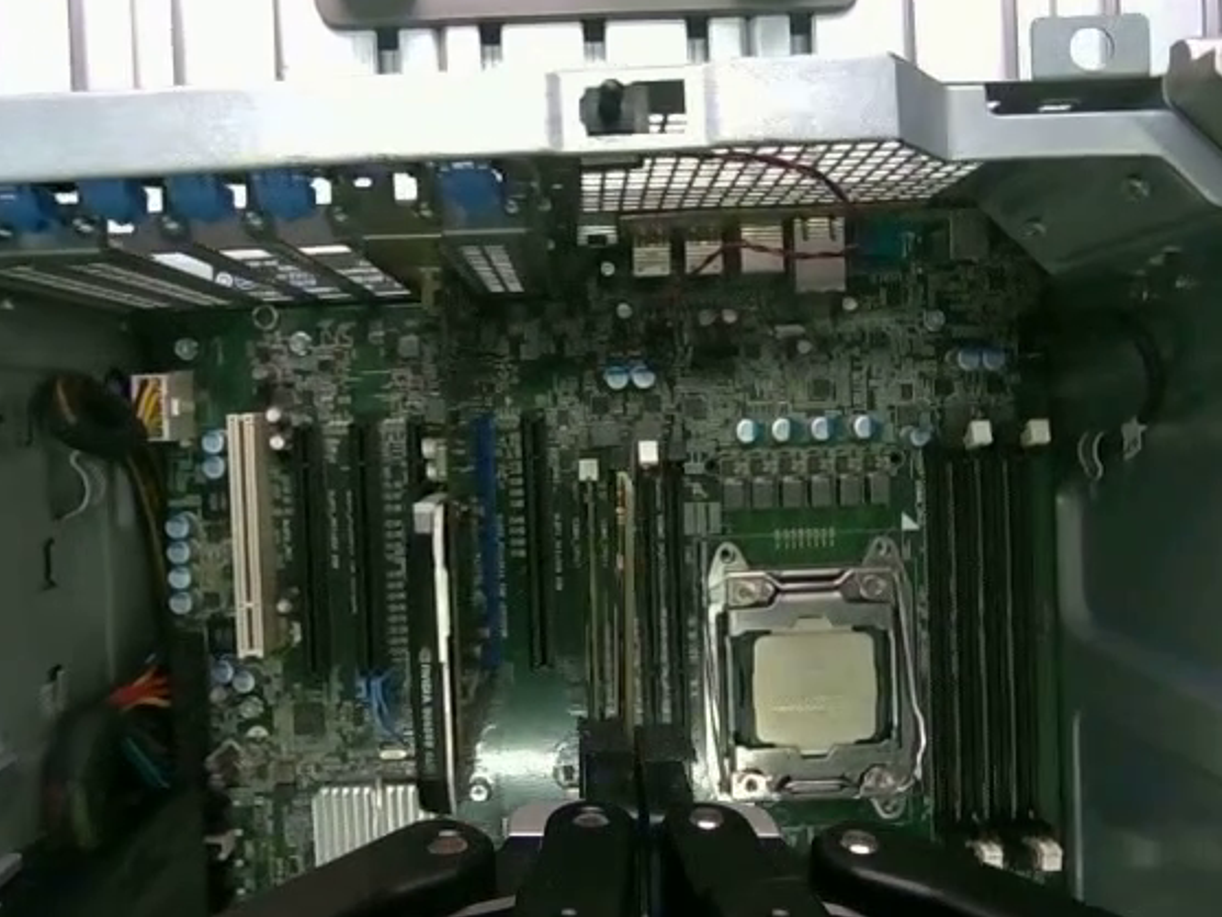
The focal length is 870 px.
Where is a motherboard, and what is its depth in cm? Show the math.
Pixel: (718, 492)
Opposite edges: (169, 564), (1048, 540)
Apparent size = √((1048 − 169)² + (564 − 540)²) = 879 px
Actual size ≈ 31.5 cm
Depth = focal length × actual size ÷ apparent size = 870 × 31.5 ÷ 879 = 31.2 cm
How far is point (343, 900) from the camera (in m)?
0.095
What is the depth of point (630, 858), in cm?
10.6
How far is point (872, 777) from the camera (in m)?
0.309
